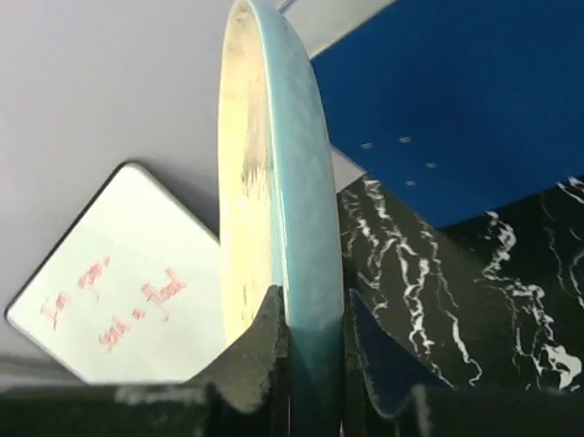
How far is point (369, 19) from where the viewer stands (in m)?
0.332

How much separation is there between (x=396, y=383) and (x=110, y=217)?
0.636 m

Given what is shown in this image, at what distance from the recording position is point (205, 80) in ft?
1.798

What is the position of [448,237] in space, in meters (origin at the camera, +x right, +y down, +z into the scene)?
(0.193, 0.023, 0.582)

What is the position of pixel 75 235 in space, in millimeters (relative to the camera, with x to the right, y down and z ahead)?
(-297, 23, 686)

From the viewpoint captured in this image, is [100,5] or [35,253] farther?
[35,253]

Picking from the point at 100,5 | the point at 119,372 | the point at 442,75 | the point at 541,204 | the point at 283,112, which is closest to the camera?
the point at 283,112

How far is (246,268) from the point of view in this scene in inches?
10.86

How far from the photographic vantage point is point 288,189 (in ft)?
0.352

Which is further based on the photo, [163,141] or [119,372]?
[119,372]

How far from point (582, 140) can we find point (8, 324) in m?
0.899

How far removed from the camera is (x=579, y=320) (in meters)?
0.450

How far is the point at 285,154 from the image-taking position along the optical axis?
109mm

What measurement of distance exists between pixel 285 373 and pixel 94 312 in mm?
733

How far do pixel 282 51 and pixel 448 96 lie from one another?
0.309m

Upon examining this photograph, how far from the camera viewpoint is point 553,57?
36.5 cm

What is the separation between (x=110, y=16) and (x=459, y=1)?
12.82 inches

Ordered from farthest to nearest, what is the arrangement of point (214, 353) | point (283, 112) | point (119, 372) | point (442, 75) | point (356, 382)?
1. point (119, 372)
2. point (214, 353)
3. point (442, 75)
4. point (283, 112)
5. point (356, 382)

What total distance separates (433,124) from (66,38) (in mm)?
359

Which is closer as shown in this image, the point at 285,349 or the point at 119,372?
the point at 285,349

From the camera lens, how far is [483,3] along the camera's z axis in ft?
1.064

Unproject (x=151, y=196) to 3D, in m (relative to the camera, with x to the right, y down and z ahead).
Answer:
(-0.177, -0.027, 0.625)

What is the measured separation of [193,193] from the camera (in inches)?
26.99
